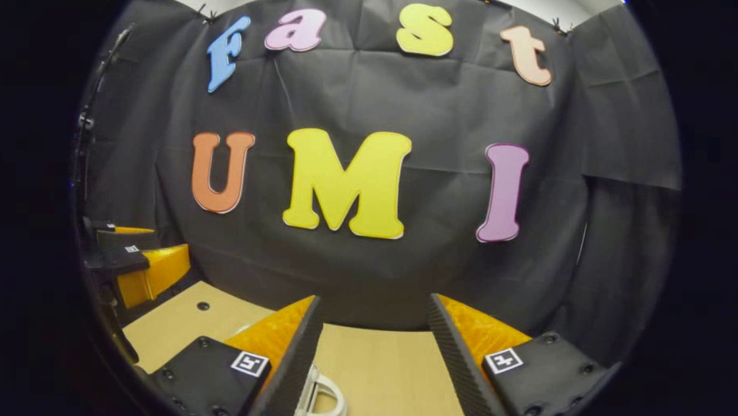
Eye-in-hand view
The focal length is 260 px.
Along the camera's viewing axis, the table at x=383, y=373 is 523 mm out.
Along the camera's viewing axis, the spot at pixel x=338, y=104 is 650 mm out.
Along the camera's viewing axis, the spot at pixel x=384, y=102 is 641 mm out.
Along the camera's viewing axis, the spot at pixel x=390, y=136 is 640 mm out.
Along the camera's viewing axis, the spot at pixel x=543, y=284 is 697 mm out.
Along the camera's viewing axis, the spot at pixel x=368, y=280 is 687 mm out.
